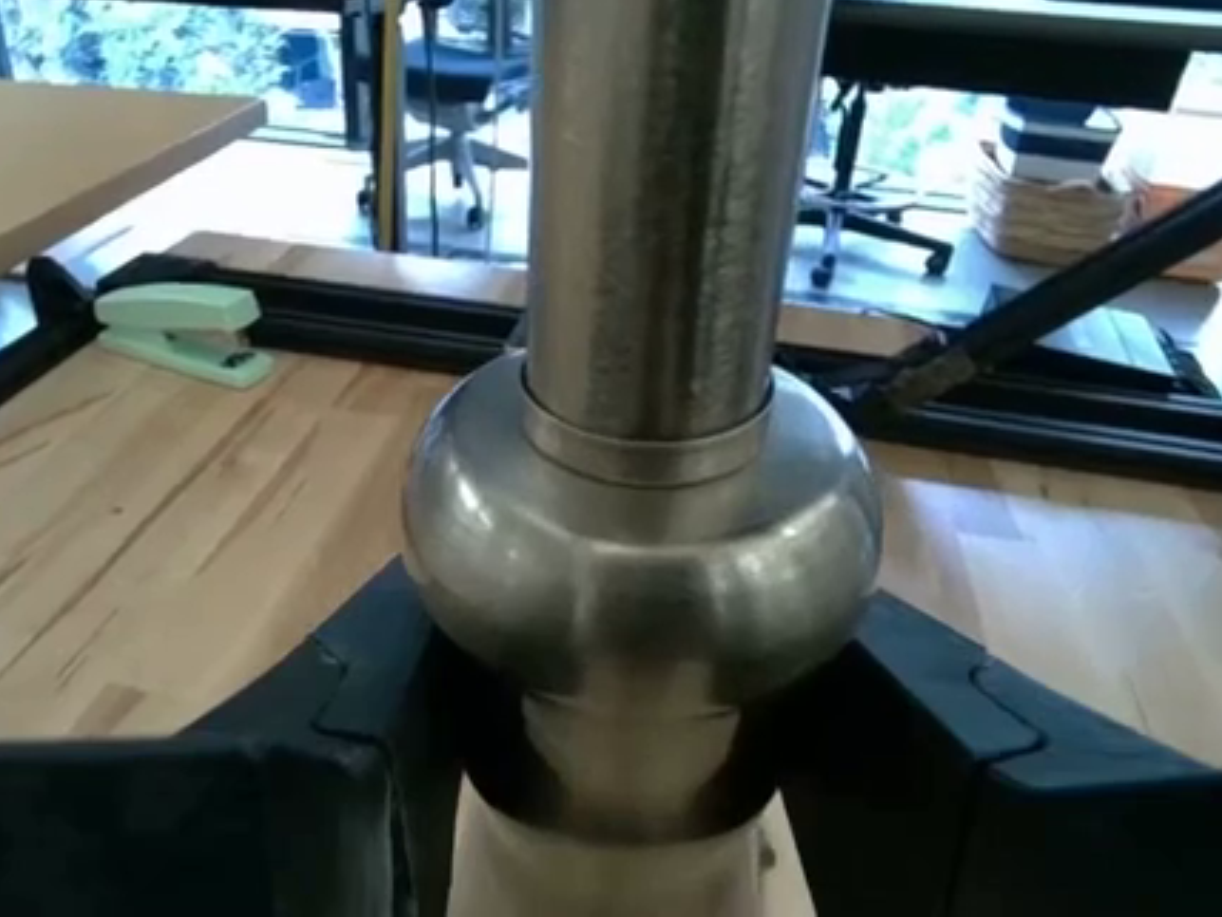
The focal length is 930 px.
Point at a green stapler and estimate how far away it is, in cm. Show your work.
Position in the image: (172, 323)
Opposite edges: (174, 372), (195, 287)
Apparent span = sqrt((195 - 174)**2 + (372 - 287)**2) = 88 px
Real span ~ 5.8 cm
Distance from the camera = focal length * real span / apparent span = 930 * 5.8 / 88 = 61.3 cm
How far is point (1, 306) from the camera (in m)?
0.649
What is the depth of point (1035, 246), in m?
2.619
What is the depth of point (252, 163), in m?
3.065
